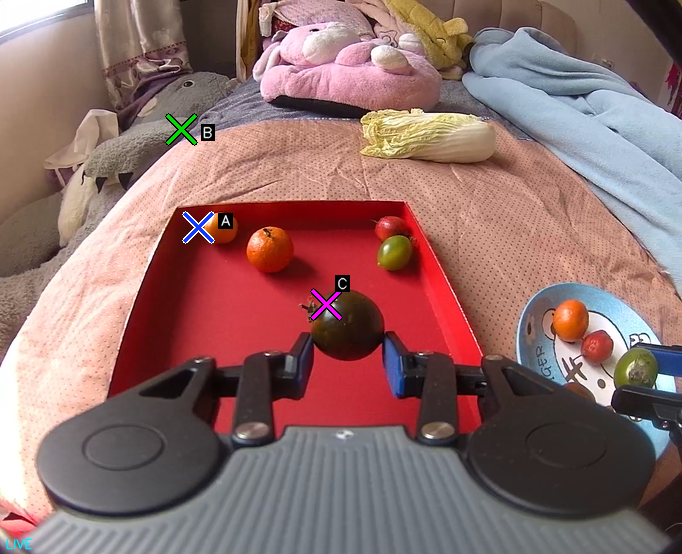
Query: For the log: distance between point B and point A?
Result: Roughly 65.5 cm in a straight line.
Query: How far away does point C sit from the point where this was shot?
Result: Close to 14.7 cm.
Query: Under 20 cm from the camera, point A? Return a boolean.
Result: False
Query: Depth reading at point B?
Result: 75.9 cm from the camera.
